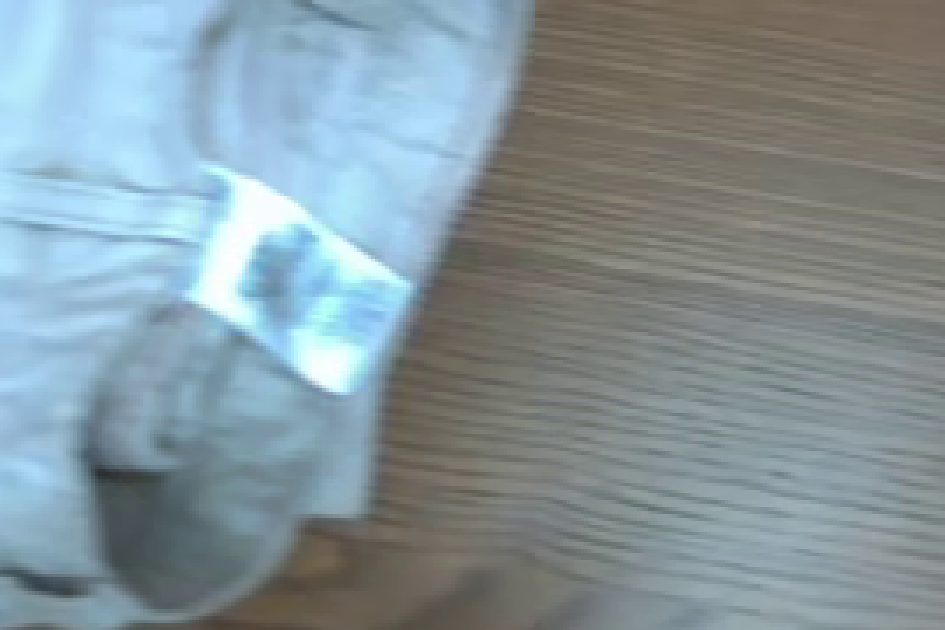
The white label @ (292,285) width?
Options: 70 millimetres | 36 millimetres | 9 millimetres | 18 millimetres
36 millimetres
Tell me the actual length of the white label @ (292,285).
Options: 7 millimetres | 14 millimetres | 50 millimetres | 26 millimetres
50 millimetres
